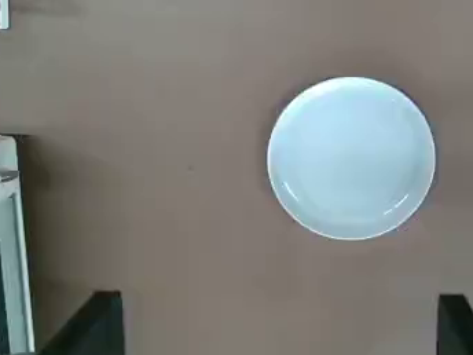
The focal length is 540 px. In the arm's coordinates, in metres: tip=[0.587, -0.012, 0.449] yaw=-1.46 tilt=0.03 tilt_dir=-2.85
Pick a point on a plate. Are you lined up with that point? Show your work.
Plate: pixel (351, 154)
Spot straight below the gripper: (308, 114)
Gap right in the picture ≈ 0.047 m
Gap up in the picture ≈ -0.046 m
Picture right, in the arm's axes = (cos(yaw), sin(yaw)) = (cos(-1.46), sin(-1.46)) = (0.111, -0.994)
Picture up, in the arm's axes = (-sin(yaw), cos(yaw)) = (0.994, 0.111)
Move = gap right · picture right + gap up · picture up = 0.047 · (0.111, -0.994) + (-0.046) · (0.994, 0.111) = (-0.041, -0.052) m
Goal = tip + move = (0.587, -0.012) + (-0.041, -0.052) = (0.546, -0.064) m
Length of the move = √((-0.041)² + (-0.052)²) = 0.066 m
Lined up (within 0.02 m)? 0.066 ≥ 0.02, so no
